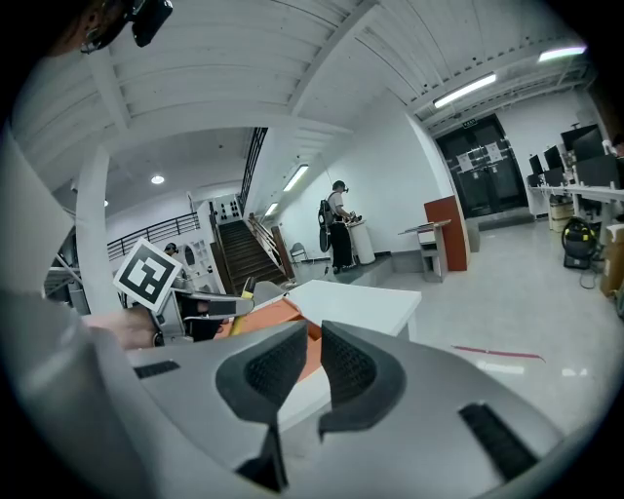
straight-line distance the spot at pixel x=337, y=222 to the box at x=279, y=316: 2.35 m
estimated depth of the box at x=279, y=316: 0.35 m
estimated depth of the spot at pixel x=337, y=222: 2.56 m
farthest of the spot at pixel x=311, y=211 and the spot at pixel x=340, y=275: The spot at pixel x=311, y=211
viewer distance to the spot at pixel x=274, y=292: 1.17 m
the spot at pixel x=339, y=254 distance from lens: 2.63 m
